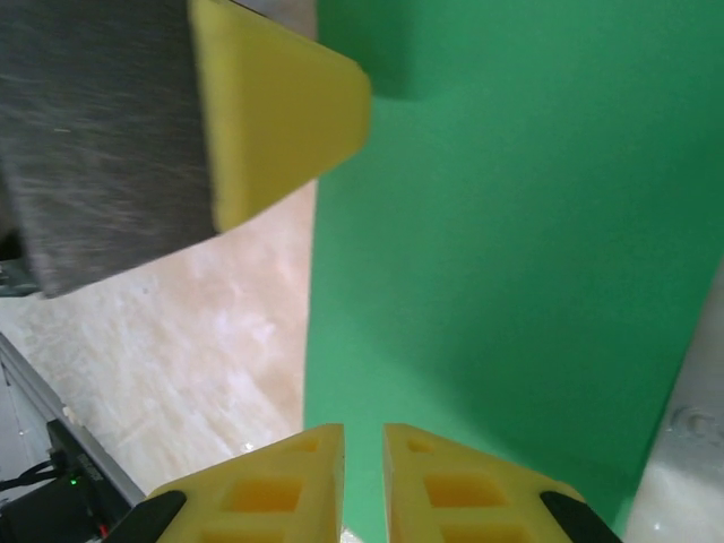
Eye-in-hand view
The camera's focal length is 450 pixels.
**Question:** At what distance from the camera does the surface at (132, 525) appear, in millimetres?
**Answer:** I'd say 56 mm.

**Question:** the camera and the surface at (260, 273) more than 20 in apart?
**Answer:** no

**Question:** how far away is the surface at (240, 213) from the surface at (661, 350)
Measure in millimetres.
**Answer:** Roughly 80 mm.

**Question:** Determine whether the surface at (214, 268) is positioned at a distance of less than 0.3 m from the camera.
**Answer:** yes

